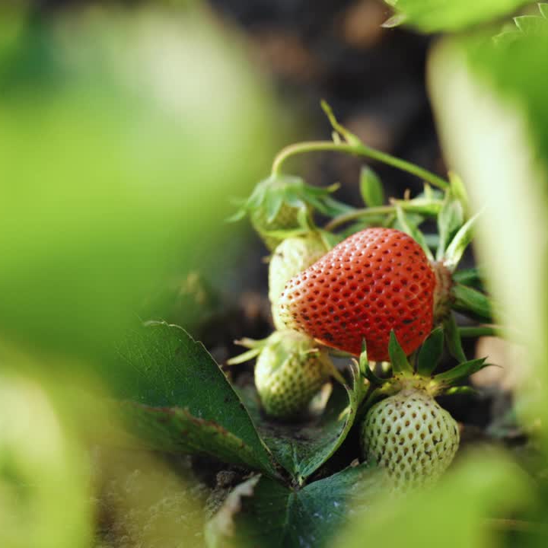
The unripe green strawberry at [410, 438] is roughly two centimetres across.
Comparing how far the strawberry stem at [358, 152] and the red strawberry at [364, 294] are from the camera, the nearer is the red strawberry.
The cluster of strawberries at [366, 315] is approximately six centimetres in width.
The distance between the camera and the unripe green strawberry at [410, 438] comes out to twenty-two centimetres.
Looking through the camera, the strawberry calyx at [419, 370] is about twenty-three centimetres away.
